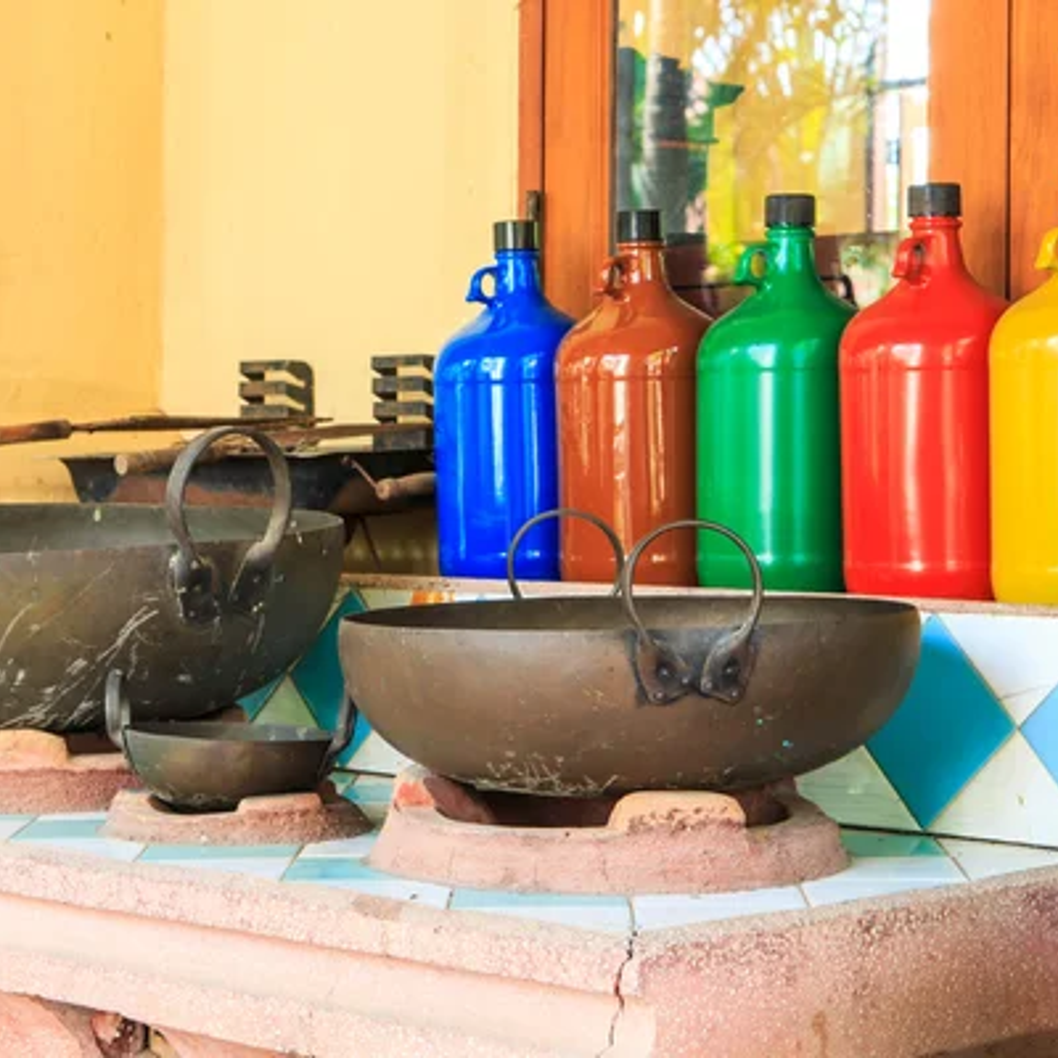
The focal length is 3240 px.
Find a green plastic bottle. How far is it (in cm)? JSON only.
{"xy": [773, 413], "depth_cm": 287.7}
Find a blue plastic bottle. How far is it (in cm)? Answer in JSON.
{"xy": [501, 419], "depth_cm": 309.9}
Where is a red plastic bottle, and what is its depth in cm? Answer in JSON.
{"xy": [916, 421], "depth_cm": 278.8}
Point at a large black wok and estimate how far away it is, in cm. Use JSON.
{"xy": [30, 601], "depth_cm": 272.4}
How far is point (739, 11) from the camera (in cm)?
318.2
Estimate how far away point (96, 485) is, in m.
3.337
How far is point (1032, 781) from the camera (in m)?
2.621
